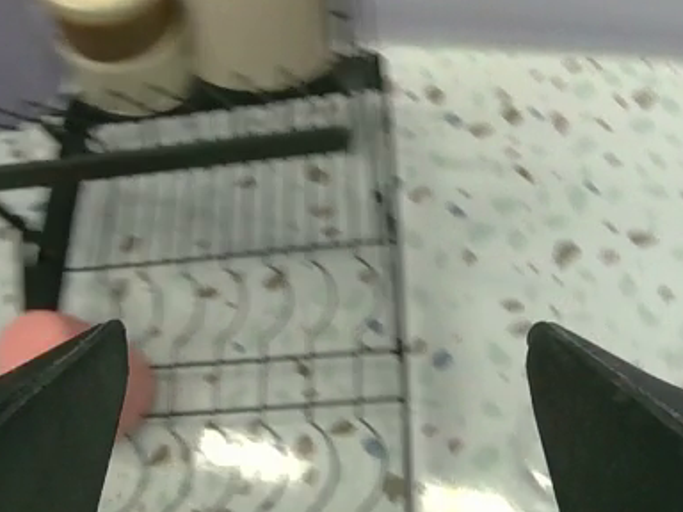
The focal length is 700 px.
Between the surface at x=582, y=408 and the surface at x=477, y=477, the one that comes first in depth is the surface at x=582, y=408.
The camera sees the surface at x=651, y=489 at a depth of 9.2 centimeters.
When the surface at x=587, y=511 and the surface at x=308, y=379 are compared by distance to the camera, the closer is the surface at x=587, y=511.
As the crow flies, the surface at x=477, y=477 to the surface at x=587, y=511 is 38.7 centimeters.
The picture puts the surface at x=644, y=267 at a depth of 52.8 centimeters.
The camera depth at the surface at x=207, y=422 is 52.9 centimeters.
